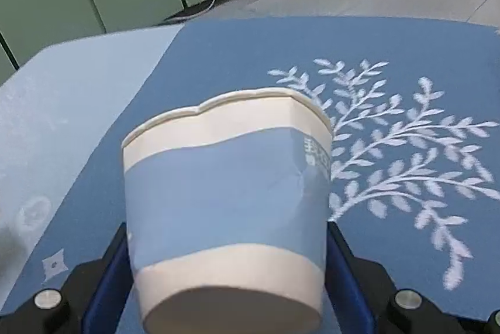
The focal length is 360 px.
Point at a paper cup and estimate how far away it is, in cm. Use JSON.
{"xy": [226, 182], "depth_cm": 9.1}
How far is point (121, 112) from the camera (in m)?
0.296
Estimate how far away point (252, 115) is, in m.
0.103
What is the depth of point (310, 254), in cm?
8.6
